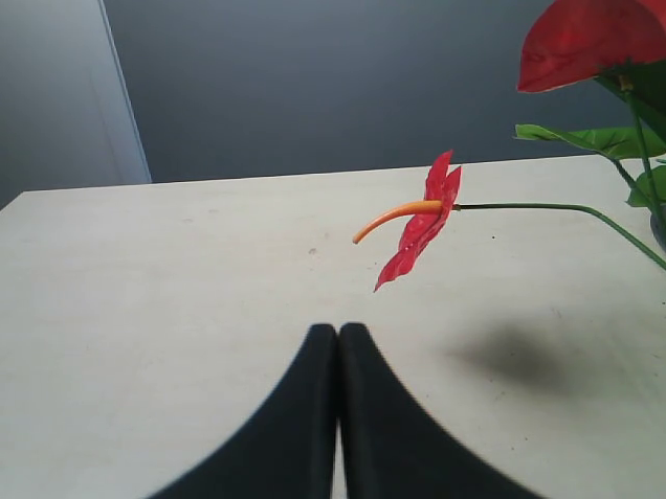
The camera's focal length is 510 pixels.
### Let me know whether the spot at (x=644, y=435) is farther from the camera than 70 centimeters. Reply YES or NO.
NO

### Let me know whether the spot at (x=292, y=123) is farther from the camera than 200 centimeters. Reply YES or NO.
NO

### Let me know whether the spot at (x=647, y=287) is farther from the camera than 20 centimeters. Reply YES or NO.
YES

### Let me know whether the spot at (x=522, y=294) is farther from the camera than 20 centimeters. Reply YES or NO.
YES

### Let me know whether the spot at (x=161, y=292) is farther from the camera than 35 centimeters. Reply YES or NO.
YES

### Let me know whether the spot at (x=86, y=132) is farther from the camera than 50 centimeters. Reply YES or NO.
YES

